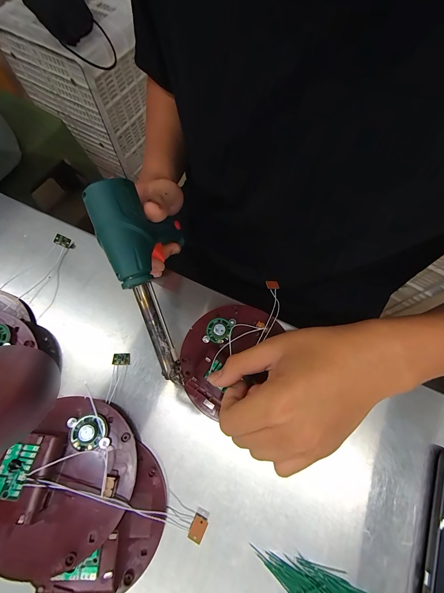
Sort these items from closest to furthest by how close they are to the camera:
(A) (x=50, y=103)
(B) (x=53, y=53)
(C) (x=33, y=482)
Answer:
(C) (x=33, y=482) < (B) (x=53, y=53) < (A) (x=50, y=103)

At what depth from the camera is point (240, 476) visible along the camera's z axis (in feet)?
0.783

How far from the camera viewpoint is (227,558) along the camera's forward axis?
0.716 ft

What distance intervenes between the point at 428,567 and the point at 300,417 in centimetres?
20.1

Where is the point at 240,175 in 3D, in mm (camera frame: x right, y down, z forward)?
(27, -177, 372)

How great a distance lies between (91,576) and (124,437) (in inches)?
3.69

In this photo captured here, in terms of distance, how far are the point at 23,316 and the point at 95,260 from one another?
0.098m

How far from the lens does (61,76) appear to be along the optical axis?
30.83 inches

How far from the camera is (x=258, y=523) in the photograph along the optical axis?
22.8 cm

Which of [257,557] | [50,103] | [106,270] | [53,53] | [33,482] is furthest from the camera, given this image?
[50,103]

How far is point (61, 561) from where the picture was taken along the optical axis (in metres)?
0.190

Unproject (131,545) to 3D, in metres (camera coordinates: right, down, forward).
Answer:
(-0.077, 0.211, 0.214)

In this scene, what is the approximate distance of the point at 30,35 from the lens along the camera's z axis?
2.469ft

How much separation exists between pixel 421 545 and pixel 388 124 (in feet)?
1.423

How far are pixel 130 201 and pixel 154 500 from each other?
260 mm

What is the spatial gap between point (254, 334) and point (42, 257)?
0.881ft

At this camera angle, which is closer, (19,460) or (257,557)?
(19,460)

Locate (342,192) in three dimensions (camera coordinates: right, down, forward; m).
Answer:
(0.162, -0.140, 0.339)

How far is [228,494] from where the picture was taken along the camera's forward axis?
23.4cm

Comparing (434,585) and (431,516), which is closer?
(434,585)

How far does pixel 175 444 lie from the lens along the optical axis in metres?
0.247

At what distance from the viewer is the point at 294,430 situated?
6.43 inches

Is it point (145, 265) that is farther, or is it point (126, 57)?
point (126, 57)
